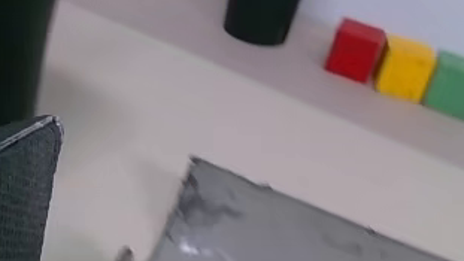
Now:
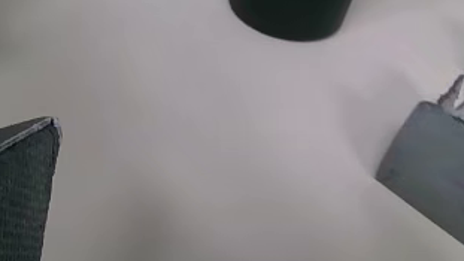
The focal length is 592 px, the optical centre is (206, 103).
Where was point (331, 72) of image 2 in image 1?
hidden
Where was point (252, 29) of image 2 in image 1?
out of view
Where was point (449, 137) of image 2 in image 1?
out of view
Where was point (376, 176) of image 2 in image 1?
out of view
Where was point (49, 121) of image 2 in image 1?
on the gripper
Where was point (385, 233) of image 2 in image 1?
out of view
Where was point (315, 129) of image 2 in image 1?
out of view
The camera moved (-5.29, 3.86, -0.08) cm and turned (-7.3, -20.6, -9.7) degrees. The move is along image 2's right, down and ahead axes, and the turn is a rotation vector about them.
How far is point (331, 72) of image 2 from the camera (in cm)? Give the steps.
In image 1: hidden, so can't triangulate
Depth by eye ≈ 26.0 cm
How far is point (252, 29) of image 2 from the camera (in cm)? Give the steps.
In image 1: out of view, so can't triangulate
Depth by eye ≈ 27.8 cm
